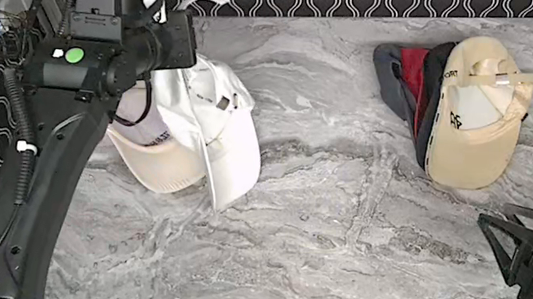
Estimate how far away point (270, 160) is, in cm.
102.5
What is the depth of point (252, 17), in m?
1.261
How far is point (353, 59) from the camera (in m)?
1.166
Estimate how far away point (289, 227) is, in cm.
94.4
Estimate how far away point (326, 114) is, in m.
1.091
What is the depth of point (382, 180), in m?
0.997
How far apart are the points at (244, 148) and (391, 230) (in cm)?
26.7
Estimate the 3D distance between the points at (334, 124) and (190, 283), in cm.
36.4
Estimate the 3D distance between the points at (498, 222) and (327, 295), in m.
0.340
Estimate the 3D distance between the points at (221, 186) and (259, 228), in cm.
9.0
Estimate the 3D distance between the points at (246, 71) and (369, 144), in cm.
28.3
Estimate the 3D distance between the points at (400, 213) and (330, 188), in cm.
12.0
